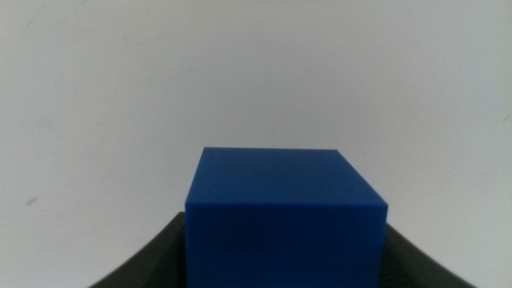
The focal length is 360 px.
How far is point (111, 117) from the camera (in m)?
0.265
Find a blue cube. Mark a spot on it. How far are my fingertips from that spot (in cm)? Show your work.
Where the fingertips would meet: pixel (276, 239), depth ≈ 11.9 cm
Blue cube: pixel (285, 210), depth ≈ 10.6 cm
Ahead = object depth - fingertip depth = 10.6 - 11.9 = -1.3 cm
Right of the fingertips ≈ 0.2 cm
Down from the fingertips ≈ -1.2 cm
Total distance = sqrt(ahead^2 + right^2 + down^2) = sqrt((-1.3)^2 + 0.2^2 + (-1.2)^2) = 1.8 cm
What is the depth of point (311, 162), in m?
0.147
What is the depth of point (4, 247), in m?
0.278
